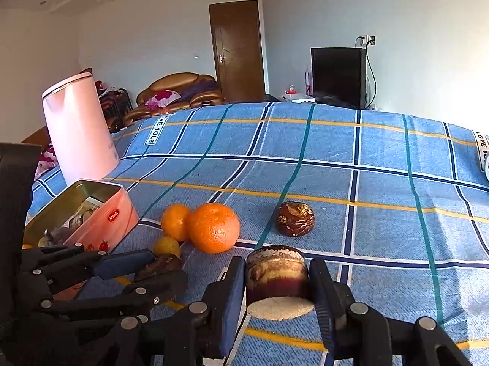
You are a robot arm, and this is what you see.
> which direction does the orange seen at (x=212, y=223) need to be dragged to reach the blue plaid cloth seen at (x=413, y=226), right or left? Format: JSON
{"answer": "right"}
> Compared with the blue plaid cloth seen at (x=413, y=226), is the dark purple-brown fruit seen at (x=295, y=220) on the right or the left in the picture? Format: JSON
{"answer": "left"}
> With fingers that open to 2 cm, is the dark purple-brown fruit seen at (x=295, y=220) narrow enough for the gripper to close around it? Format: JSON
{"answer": false}
